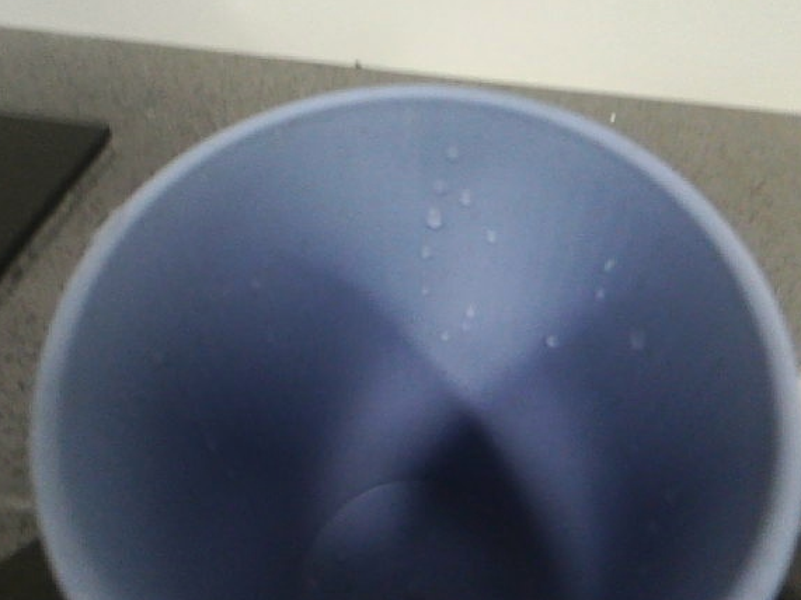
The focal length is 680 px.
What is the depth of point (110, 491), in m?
0.081
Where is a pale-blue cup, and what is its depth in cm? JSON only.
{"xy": [414, 372], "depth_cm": 15.0}
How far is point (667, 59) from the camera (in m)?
0.413
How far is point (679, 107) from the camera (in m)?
0.402
